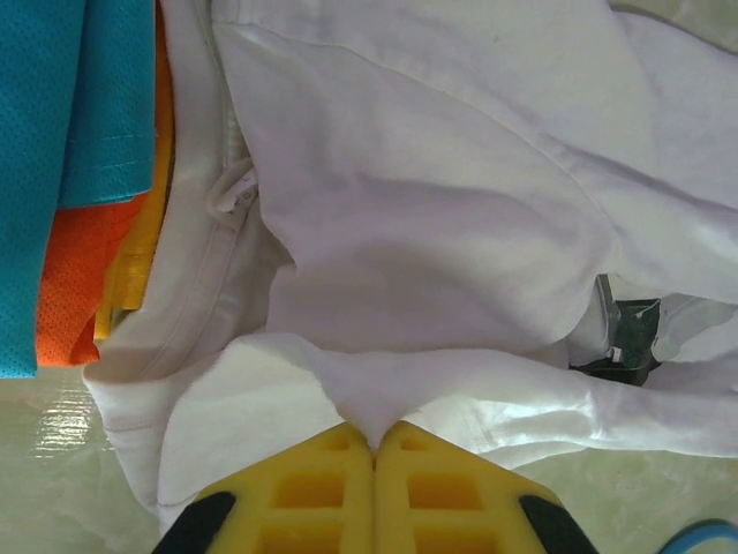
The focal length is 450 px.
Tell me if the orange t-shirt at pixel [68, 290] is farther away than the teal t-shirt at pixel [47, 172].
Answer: Yep.
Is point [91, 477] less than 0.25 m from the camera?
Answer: Yep.
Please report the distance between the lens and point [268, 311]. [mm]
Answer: 186
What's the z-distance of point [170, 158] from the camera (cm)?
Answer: 16.9
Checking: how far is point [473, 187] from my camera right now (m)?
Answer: 0.208
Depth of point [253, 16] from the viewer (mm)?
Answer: 172
